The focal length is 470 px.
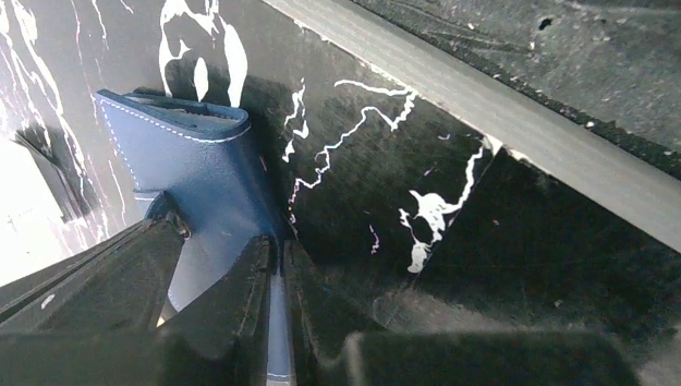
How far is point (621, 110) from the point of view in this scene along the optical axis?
0.080 m

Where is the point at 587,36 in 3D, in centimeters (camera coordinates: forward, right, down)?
(7.8, 3.8, -2.4)

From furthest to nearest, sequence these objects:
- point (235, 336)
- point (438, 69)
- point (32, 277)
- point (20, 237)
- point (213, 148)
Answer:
point (20, 237), point (32, 277), point (213, 148), point (438, 69), point (235, 336)

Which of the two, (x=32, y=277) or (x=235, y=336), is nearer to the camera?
(x=235, y=336)

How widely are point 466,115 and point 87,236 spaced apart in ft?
1.167

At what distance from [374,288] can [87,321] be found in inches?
3.60

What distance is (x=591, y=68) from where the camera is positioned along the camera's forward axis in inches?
3.14

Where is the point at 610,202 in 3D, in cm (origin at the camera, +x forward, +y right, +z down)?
(8.0, 4.3, 0.1)

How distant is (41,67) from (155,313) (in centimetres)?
15.8

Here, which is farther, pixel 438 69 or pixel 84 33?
pixel 84 33

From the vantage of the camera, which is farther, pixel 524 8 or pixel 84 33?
pixel 84 33

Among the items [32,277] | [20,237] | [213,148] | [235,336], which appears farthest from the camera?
[20,237]

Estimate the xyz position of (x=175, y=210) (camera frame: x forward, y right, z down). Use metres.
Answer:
(0.164, -0.059, 0.007)

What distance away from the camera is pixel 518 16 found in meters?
0.083

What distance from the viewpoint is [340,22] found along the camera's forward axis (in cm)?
10.0

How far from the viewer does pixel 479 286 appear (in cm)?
10.6

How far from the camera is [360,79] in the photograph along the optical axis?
0.321 feet

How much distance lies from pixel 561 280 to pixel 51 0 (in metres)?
0.206

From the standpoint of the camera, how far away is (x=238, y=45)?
0.386 feet

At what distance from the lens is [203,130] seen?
0.126 metres

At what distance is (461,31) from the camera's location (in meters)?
0.090

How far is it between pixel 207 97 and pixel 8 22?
0.580 feet

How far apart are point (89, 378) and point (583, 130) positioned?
0.084 m
